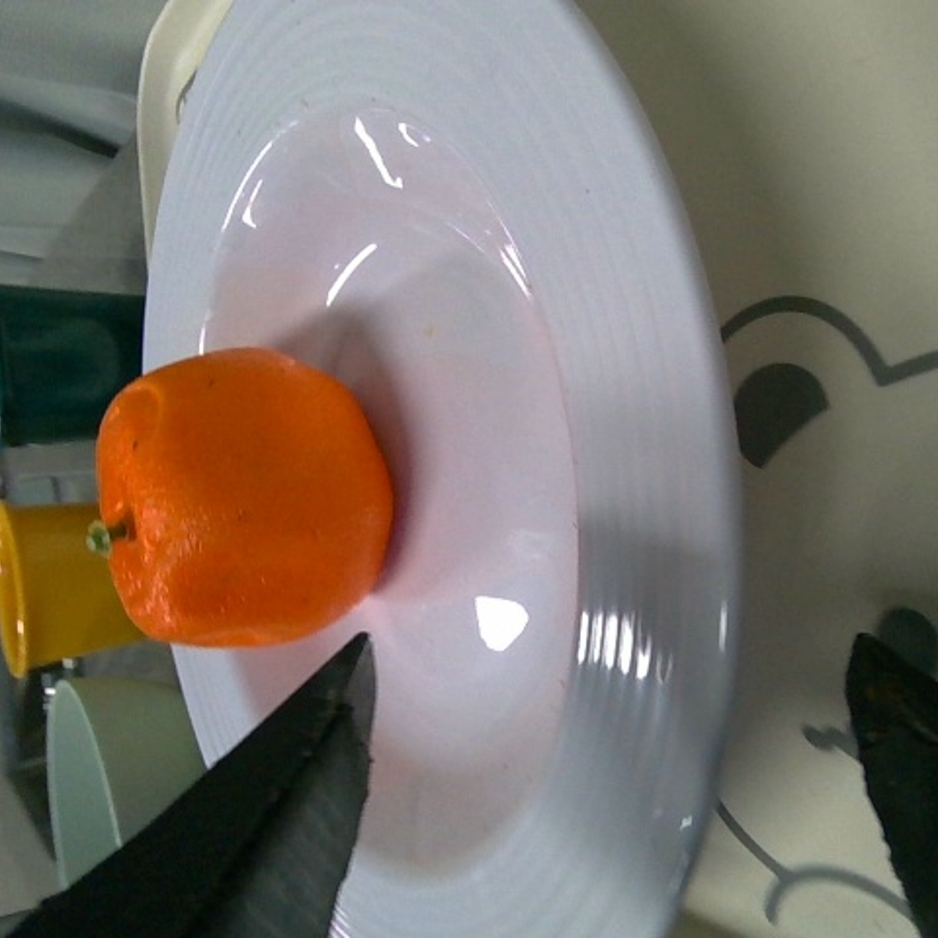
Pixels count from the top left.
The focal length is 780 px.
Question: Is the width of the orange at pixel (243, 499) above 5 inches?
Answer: no

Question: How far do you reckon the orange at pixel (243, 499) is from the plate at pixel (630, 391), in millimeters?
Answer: about 95 millimeters

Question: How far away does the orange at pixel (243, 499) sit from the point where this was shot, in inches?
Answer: about 6.3 inches

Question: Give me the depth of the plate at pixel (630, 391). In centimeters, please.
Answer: about 10.1 centimeters

